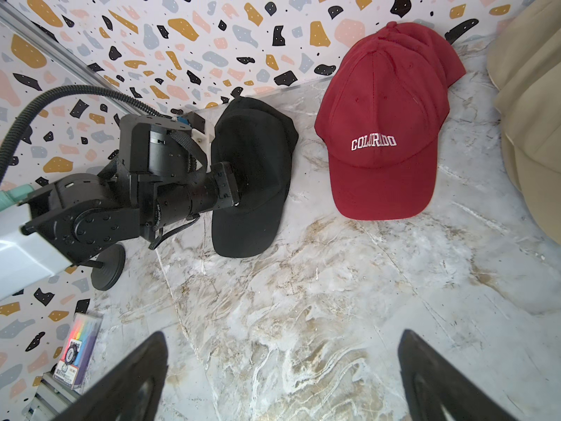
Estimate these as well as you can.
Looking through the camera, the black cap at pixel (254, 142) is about 45.6 cm away.
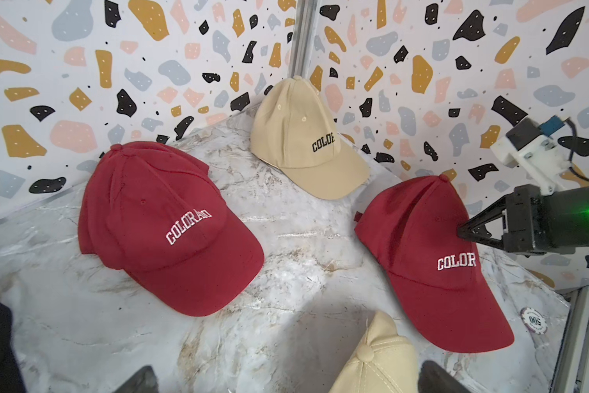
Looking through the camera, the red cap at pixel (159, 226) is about 33.4 cm away.
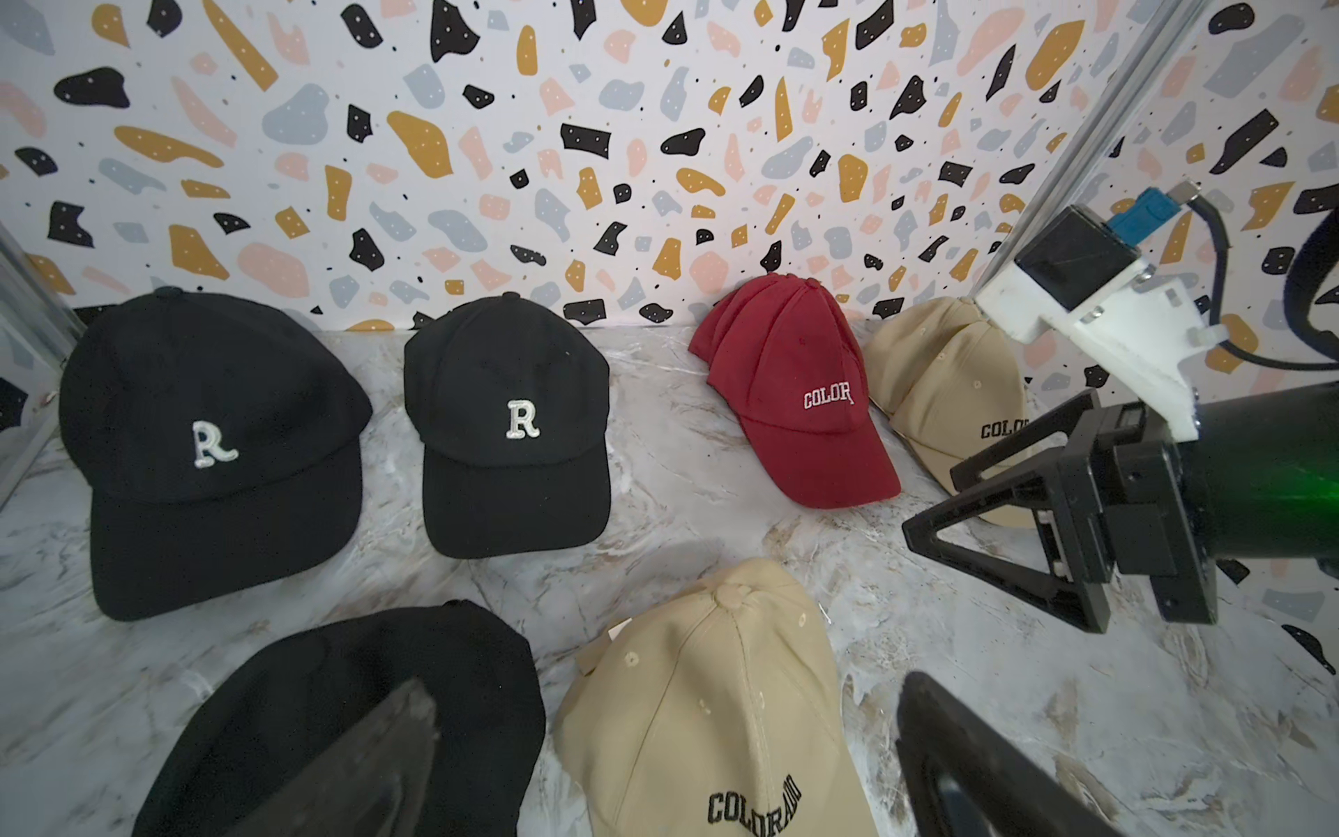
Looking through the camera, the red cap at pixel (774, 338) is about 49.6 cm away.
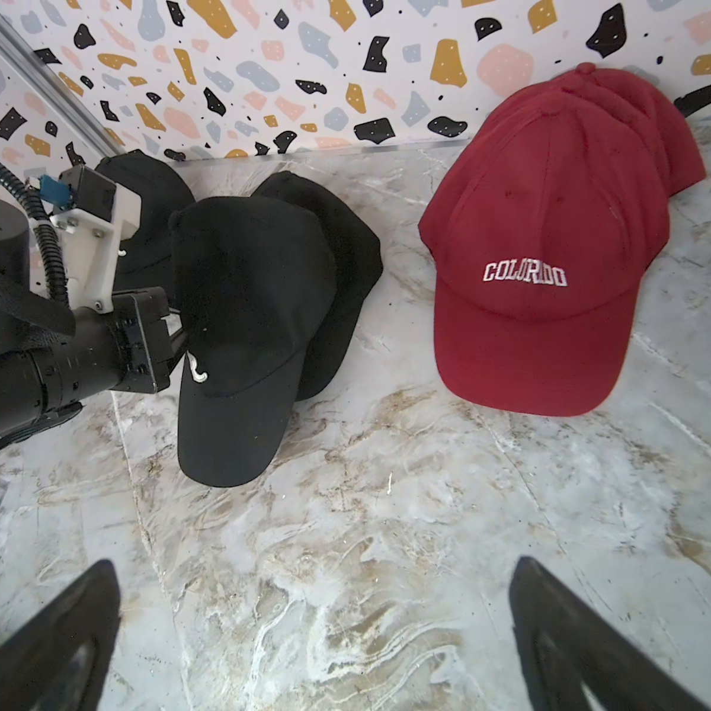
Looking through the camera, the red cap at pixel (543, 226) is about 31.8 cm away.
